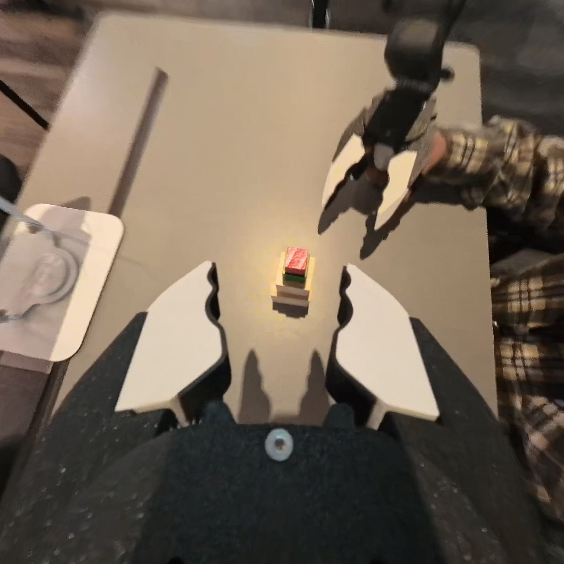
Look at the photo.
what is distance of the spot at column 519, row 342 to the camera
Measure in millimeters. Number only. 339
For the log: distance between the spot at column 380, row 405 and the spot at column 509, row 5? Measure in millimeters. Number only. 2804
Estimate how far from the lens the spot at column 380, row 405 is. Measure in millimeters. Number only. 61
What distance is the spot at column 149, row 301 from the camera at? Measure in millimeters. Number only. 349
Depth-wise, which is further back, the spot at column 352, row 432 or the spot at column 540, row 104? spot at column 540, row 104
